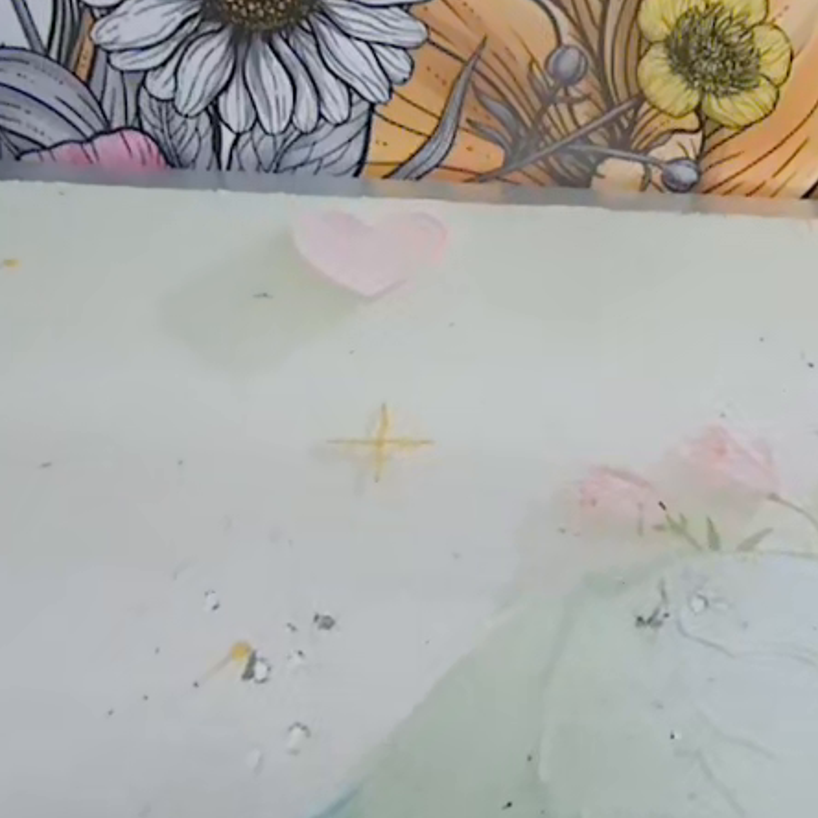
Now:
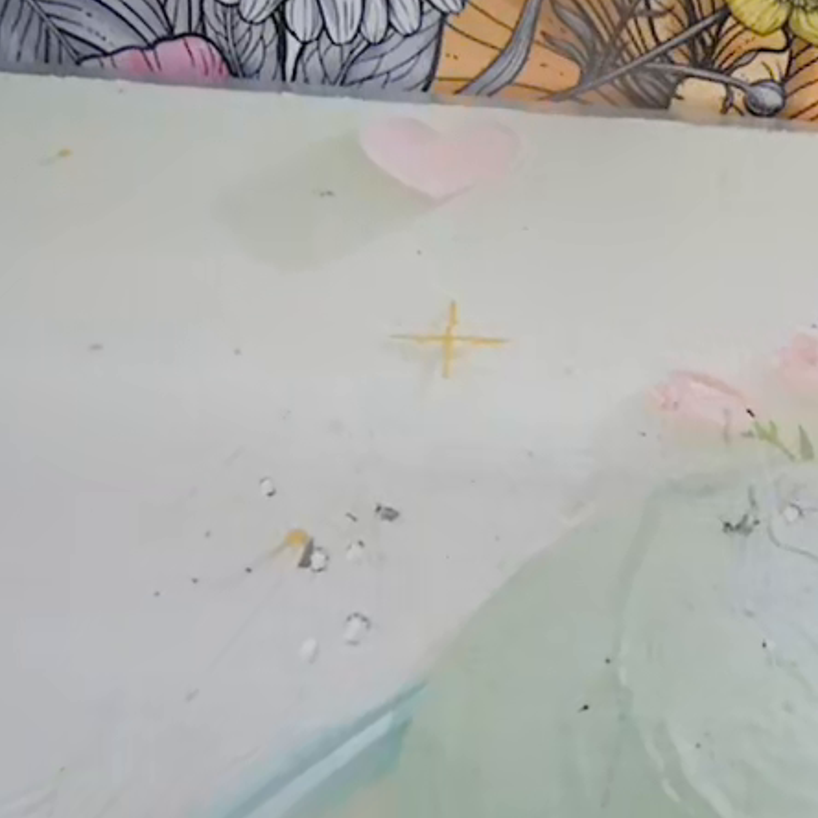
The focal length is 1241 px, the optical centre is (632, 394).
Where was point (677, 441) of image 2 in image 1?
[593, 536]
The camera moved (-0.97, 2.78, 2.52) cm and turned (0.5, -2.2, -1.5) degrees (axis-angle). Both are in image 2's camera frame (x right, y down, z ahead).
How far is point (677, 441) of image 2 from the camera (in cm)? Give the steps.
Same point in image 1: (593, 536)
Lens distortion: small, but non-square pixels can throw off triangulation
Depth by eye ≈ 30.8 cm
